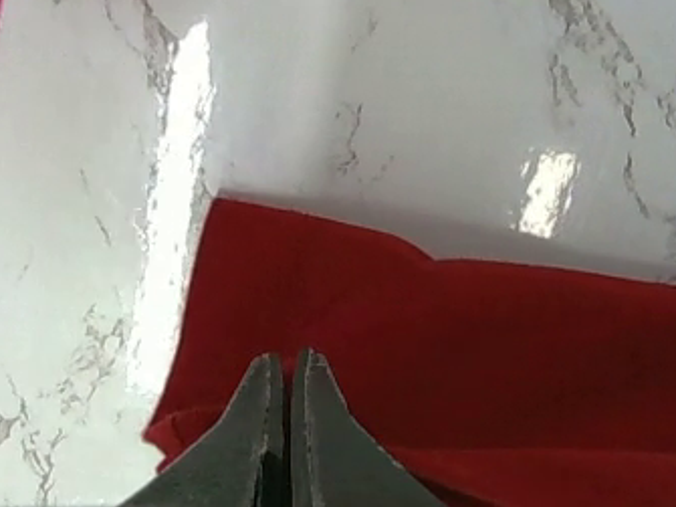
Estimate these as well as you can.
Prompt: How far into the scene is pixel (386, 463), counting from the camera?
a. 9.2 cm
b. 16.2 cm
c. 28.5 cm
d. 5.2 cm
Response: a

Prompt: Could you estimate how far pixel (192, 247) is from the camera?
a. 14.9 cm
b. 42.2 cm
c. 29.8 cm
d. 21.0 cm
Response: d

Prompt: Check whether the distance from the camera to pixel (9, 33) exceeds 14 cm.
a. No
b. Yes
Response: b

